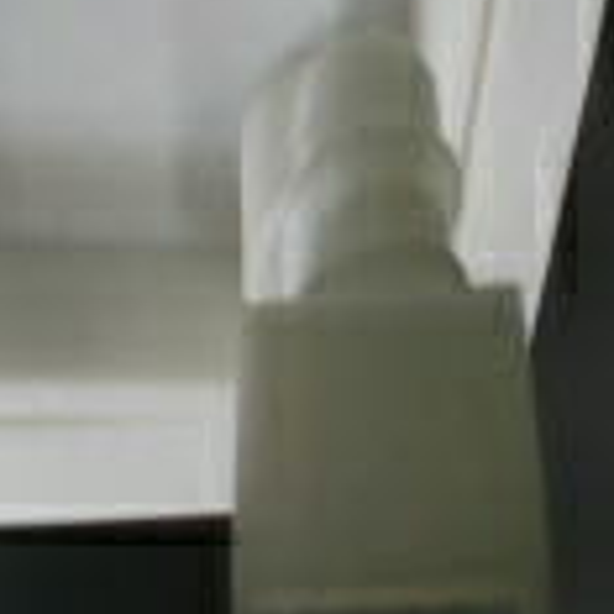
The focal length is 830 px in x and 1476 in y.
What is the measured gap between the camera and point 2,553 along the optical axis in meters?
0.24

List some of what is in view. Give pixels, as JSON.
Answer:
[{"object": "leg", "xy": [380, 495]}]

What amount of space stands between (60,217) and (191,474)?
4.5 centimetres

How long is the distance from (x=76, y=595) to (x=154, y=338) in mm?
85

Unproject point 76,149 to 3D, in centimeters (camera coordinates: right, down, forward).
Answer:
(-5.2, -2.0, 18.7)

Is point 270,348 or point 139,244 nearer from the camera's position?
point 270,348

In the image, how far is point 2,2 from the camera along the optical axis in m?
0.17

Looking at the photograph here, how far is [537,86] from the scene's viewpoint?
15.9 cm

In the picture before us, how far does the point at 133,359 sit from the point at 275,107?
4.4 cm

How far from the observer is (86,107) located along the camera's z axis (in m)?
0.18

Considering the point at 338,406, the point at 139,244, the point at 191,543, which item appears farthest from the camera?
the point at 191,543

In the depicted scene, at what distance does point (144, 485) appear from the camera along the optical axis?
0.19 m

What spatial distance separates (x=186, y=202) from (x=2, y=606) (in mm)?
104

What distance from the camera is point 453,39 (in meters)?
0.15

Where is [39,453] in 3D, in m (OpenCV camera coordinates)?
(-0.060, 0.018, 0.188)

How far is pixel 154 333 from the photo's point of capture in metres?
0.19

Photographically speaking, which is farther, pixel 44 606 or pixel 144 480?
pixel 44 606

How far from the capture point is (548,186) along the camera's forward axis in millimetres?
168
